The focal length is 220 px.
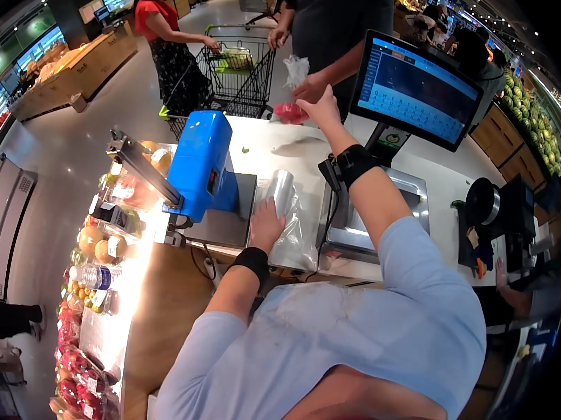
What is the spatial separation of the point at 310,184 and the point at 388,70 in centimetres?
139.8

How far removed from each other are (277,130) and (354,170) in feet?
1.732

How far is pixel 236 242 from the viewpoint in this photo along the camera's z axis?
2.062 ft

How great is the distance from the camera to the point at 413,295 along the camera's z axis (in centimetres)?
21.7

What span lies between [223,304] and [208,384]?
17.6 cm

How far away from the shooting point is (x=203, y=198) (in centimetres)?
38.6

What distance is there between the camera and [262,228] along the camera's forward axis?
23.08 inches

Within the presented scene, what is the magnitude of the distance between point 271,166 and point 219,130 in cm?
40.2

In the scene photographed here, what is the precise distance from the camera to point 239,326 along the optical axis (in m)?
0.309

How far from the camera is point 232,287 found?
38.7 cm

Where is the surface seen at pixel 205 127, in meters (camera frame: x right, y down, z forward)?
(-0.151, -0.171, 0.402)

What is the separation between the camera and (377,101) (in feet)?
1.536

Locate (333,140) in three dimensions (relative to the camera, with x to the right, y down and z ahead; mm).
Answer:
(115, -144, 429)

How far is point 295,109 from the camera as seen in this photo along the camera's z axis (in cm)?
72.5

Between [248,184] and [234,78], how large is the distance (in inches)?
48.98

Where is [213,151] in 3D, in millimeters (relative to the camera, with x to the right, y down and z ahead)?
(-133, -119, 409)

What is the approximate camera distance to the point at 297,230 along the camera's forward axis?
69.6 cm

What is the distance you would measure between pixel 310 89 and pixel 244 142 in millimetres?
342
